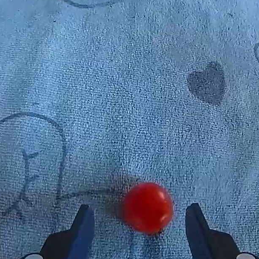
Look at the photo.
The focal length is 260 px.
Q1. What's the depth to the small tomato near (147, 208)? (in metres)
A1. 0.130 metres

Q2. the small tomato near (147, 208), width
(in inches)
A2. 1.1 inches

